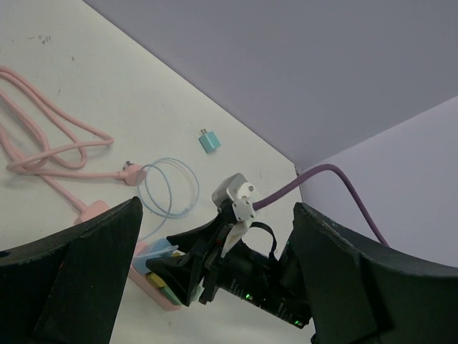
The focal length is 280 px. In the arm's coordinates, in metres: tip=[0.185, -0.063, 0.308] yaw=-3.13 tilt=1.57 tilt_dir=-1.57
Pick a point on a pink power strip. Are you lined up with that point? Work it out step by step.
Pink power strip: pixel (140, 279)
Where the gripper would land, going straight down: (19, 302)
Error right in the picture ≈ 0.136 m
Error up in the picture ≈ 0.056 m
Picture right, in the arm's axes = (cos(yaw), sin(yaw)) = (cos(-3.13), sin(-3.13)) = (-1.000, -0.012)
Picture up, in the arm's axes = (-sin(yaw), cos(yaw)) = (0.012, -1.000)
Move = error right * picture right + error up * picture up = 0.136 * (-1.000, -0.012) + 0.056 * (0.012, -1.000) = (-0.135, -0.058) m
Target = tip + move = (0.185, -0.063) + (-0.135, -0.058) = (0.050, -0.121) m
Length of the move = sqrt((-0.135)^2 + (-0.058)^2) = 0.147 m
Lined up (within 0.02 m)? 0.147 >= 0.02, so no
